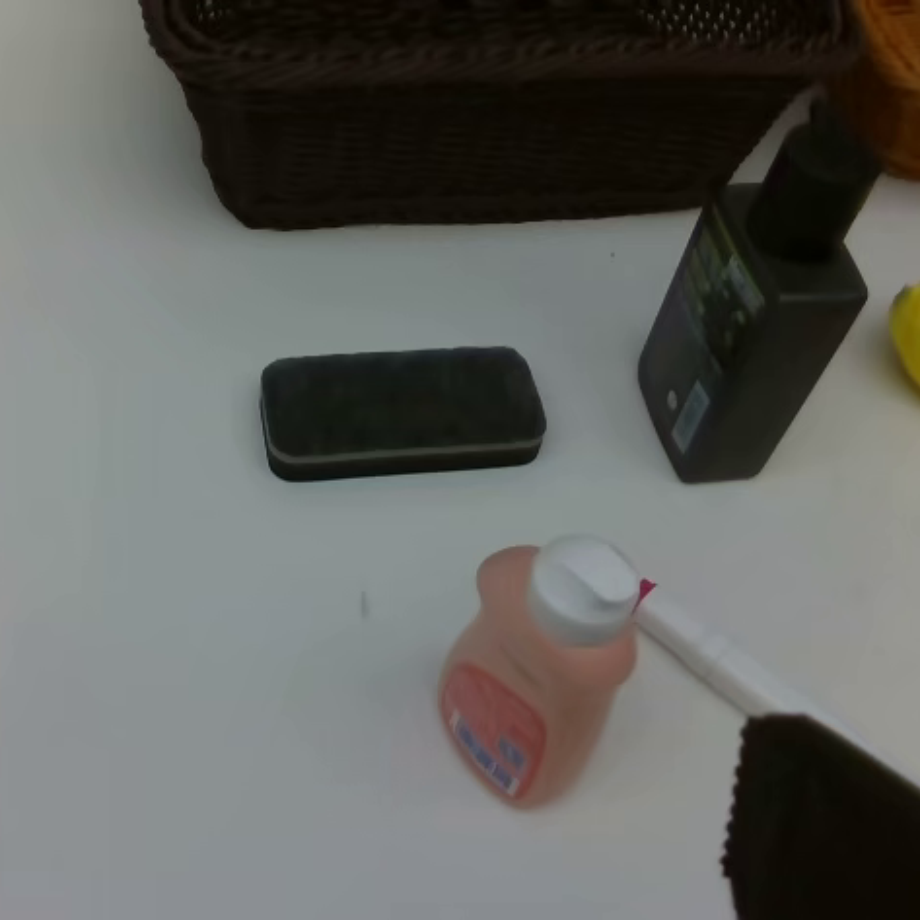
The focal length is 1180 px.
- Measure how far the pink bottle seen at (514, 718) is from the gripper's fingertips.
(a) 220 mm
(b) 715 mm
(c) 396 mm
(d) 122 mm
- (a) 220 mm
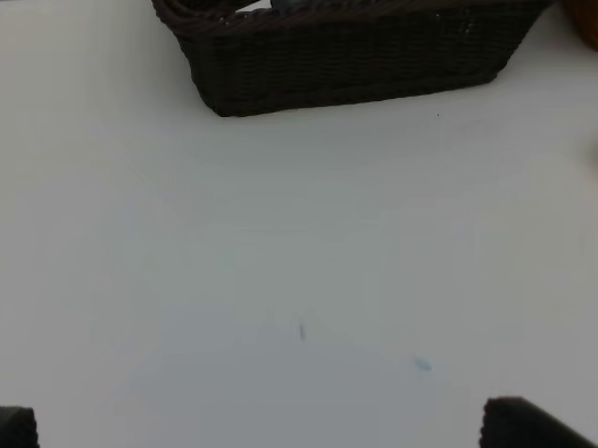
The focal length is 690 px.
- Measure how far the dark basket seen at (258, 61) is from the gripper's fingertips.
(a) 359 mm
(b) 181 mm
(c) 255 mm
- (a) 359 mm
